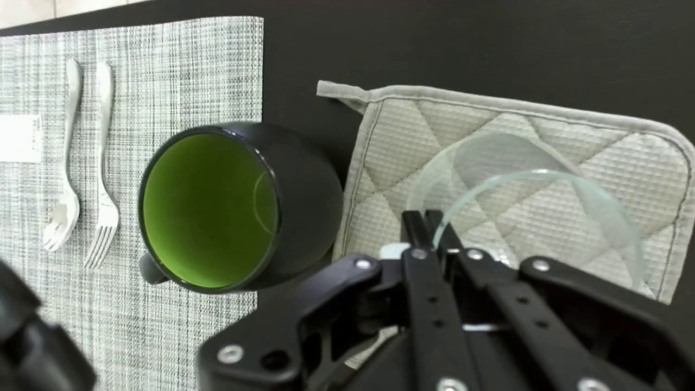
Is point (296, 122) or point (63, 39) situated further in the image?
point (63, 39)

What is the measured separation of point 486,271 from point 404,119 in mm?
176

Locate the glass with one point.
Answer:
(543, 175)

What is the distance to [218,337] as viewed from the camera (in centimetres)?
9.0

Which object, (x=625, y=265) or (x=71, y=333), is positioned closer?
(x=625, y=265)

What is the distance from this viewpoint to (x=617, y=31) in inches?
9.45

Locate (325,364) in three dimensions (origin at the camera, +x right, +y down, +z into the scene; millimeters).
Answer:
(-7, 45, 106)

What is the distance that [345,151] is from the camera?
0.294 meters

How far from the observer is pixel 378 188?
11.15 inches

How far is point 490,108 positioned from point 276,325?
21.8 cm

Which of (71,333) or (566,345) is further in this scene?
(71,333)

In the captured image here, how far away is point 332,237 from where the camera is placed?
0.856ft

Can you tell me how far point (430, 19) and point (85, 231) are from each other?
35.1cm

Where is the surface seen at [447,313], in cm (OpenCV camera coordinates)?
(2.3, 2.7, 9.2)

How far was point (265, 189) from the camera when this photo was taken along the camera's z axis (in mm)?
305

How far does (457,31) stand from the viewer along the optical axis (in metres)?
0.267

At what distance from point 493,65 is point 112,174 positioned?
329 mm

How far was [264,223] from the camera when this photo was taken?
307 mm
